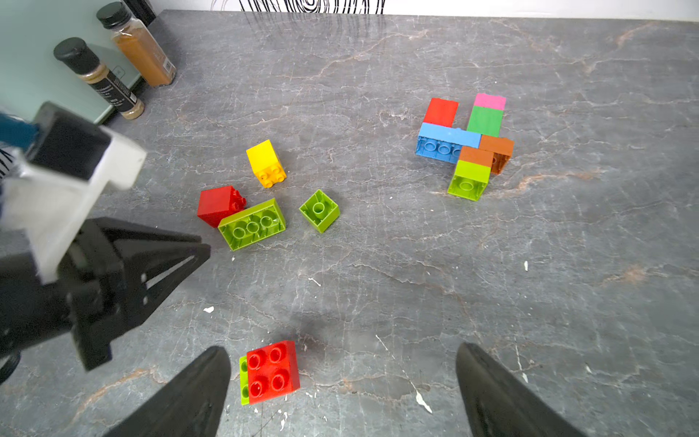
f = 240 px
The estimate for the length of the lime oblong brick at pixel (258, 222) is 6.8 centimetres.
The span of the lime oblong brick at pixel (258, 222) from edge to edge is 3.8 centimetres.
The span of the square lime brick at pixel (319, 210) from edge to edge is 3.7 centimetres.
